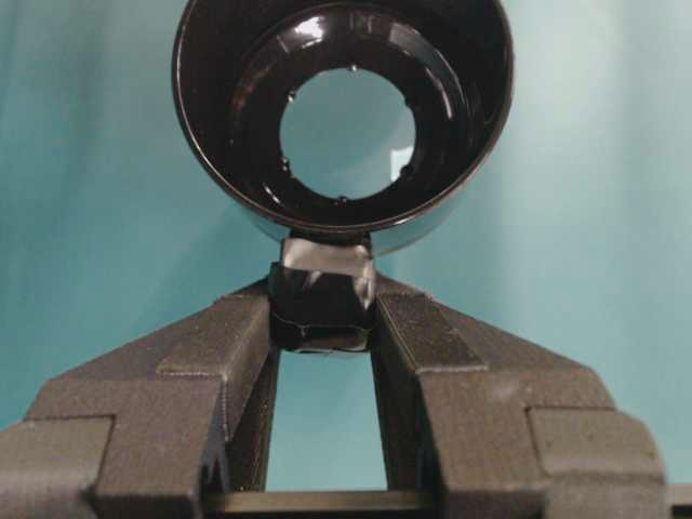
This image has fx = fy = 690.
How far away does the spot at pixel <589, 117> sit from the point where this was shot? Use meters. around 0.245 meters
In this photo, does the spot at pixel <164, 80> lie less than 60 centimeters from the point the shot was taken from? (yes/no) yes
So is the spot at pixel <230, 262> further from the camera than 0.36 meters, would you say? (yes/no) no
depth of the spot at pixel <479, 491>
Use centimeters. around 7.3 centimeters
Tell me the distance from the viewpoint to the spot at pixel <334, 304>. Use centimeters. around 12.6 centimeters
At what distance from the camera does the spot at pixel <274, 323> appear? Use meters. around 0.133 meters
